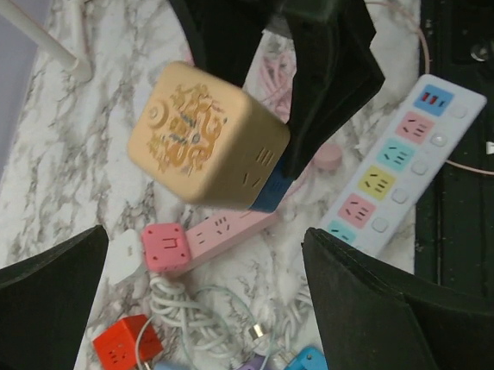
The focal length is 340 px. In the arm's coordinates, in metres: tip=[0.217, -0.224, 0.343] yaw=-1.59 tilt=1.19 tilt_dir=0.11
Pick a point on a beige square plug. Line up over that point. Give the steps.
Beige square plug: pixel (203, 137)
Going straight down, the gripper lands at: (293, 278)
Gap right in the image ≈ 0.003 m
Gap up in the image ≈ 0.043 m
Image right, in the arm's axes = (cos(yaw), sin(yaw)) = (cos(-1.59), sin(-1.59)) = (-0.019, -1.000)
Image up, in the arm's axes = (-sin(yaw), cos(yaw)) = (1.000, -0.019)
Move = gap right * image right + gap up * image up = 0.003 * (-0.019, -1.000) + 0.043 * (1.000, -0.019) = (0.043, -0.004) m
Goal = tip + move = (0.217, -0.224) + (0.043, -0.004) = (0.260, -0.228) m
Length of the move = sqrt(0.043^2 + (-0.004)^2) = 0.043 m
Lined up before moving (within 0.02 m)? 0.043 >= 0.02, so no
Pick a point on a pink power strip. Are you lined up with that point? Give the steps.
Pink power strip: pixel (228, 228)
Going straight down, the gripper lands at: (293, 278)
Gap right in the image ≈ -0.074 m
Gap up in the image ≈ 0.064 m
Image right, in the arm's axes = (cos(yaw), sin(yaw)) = (cos(-1.59), sin(-1.59)) = (-0.019, -1.000)
Image up, in the arm's axes = (-sin(yaw), cos(yaw)) = (1.000, -0.019)
Move = gap right * image right + gap up * image up = -0.074 * (-0.019, -1.000) + 0.064 * (1.000, -0.019) = (0.065, 0.073) m
Goal = tip + move = (0.217, -0.224) + (0.065, 0.073) = (0.282, -0.151) m
Length of the move = sqrt(0.065^2 + 0.073^2) = 0.098 m
Lined up (within 0.02 m)? 0.098 >= 0.02, so no
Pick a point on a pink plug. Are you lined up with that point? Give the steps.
Pink plug: pixel (165, 242)
Going straight down, the gripper lands at: (293, 278)
Gap right in the image ≈ -0.156 m
Gap up in the image ≈ 0.046 m
Image right, in the arm's axes = (cos(yaw), sin(yaw)) = (cos(-1.59), sin(-1.59)) = (-0.019, -1.000)
Image up, in the arm's axes = (-sin(yaw), cos(yaw)) = (1.000, -0.019)
Move = gap right * image right + gap up * image up = -0.156 * (-0.019, -1.000) + 0.046 * (1.000, -0.019) = (0.049, 0.155) m
Goal = tip + move = (0.217, -0.224) + (0.049, 0.155) = (0.266, -0.069) m
Length of the move = sqrt(0.049^2 + 0.155^2) = 0.163 m
Lined up (within 0.02 m)? 0.163 >= 0.02, so no
